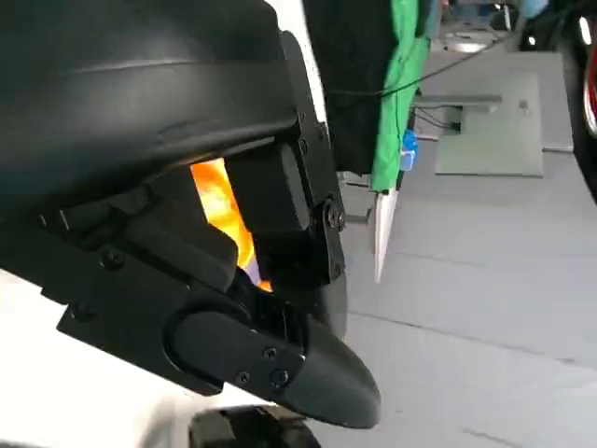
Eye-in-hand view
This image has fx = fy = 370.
In camera coordinates, point <422, 29> has a depth of 1.0 m.
Point <532, 353> appears at a camera distance of 1.6 m.
The real-world distance between point <341, 158> and point <395, 366> is approximately 1.1 m.
